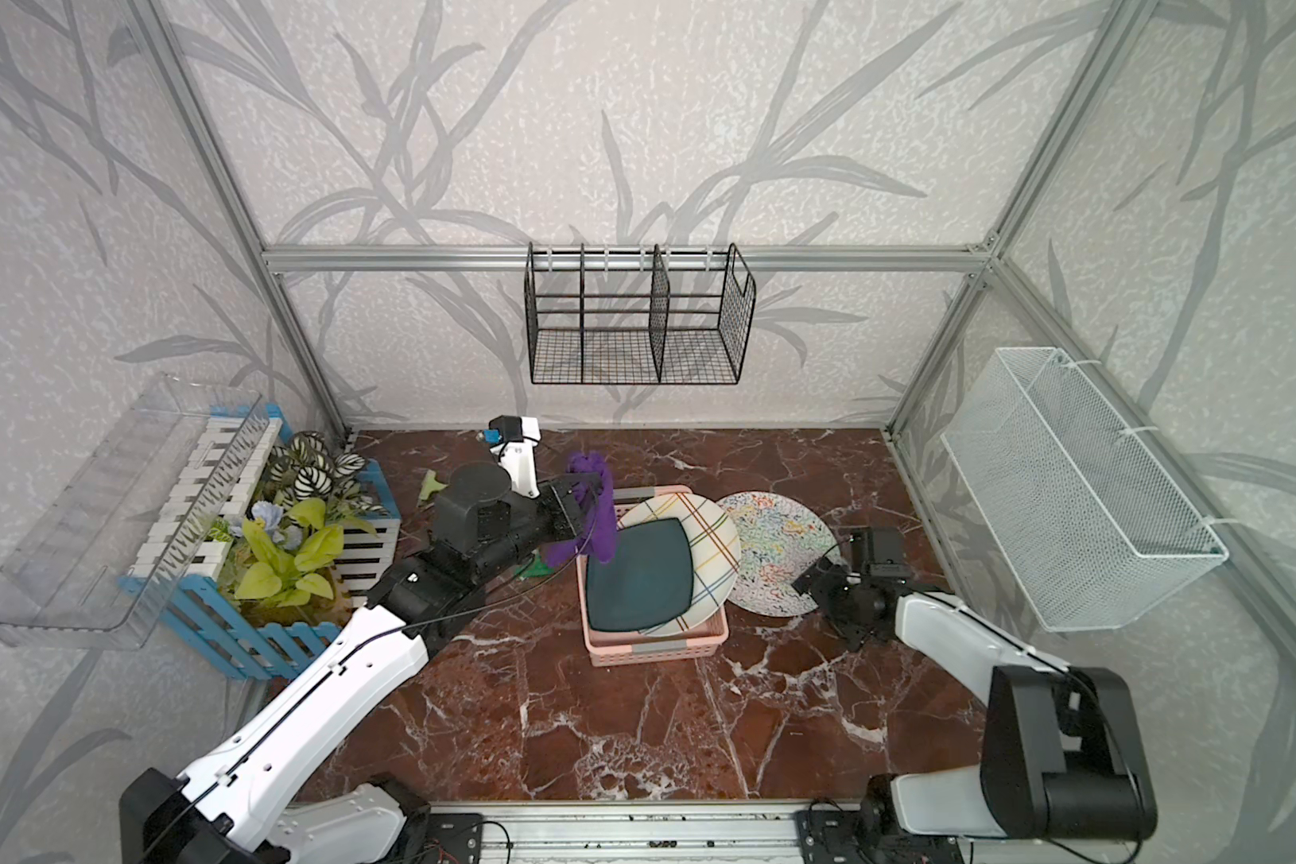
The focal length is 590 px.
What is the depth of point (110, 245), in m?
0.692
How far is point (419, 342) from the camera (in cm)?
110.9
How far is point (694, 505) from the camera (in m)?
0.992
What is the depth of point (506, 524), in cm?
55.2
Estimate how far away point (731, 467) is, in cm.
116.0
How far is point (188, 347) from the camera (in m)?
0.818
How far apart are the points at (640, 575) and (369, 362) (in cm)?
66.8
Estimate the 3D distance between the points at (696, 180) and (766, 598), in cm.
67.3
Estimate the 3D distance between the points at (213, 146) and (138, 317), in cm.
28.1
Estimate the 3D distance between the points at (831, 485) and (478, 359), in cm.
73.0
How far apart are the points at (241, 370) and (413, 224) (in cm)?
36.3
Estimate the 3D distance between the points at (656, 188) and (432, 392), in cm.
59.0
